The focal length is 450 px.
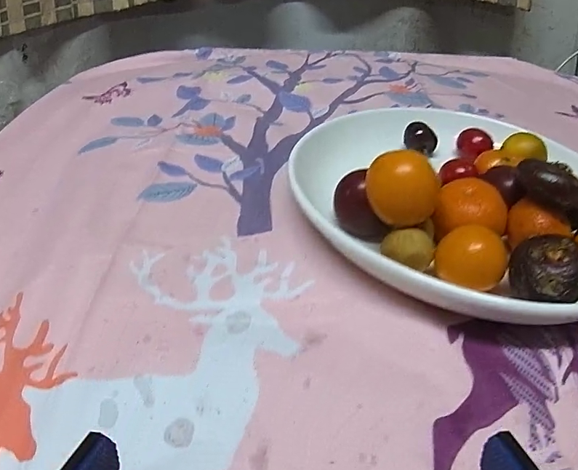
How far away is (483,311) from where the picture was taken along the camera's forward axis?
18.7cm

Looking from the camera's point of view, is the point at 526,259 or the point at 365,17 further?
the point at 365,17

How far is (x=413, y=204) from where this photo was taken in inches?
8.50

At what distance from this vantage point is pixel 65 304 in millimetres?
230

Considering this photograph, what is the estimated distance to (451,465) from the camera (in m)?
0.152

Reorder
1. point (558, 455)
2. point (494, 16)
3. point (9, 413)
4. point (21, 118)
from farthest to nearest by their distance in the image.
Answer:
point (494, 16)
point (21, 118)
point (9, 413)
point (558, 455)

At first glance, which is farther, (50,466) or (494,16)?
(494,16)

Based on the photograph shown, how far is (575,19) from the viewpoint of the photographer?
91.9 cm

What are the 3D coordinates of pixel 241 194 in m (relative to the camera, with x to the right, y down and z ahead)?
(-0.034, -0.030, 0.324)

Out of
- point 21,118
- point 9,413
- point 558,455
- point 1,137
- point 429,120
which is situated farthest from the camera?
point 21,118

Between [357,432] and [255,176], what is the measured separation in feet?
0.731

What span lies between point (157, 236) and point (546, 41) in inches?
45.36

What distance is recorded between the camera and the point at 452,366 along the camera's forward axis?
189 mm

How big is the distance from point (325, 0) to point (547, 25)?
0.577m

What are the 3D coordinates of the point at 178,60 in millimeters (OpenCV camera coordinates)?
(-164, -269, 629)

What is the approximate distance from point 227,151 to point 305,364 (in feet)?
0.772

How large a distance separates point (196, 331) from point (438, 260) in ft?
0.414

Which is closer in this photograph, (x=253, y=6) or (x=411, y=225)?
(x=411, y=225)

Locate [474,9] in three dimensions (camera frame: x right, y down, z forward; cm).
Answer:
(44.9, -58.6, 95.5)

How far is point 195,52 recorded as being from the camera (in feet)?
2.197

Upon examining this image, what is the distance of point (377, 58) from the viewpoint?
0.589 m

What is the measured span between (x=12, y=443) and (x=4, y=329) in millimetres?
76

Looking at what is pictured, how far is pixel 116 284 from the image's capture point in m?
0.245
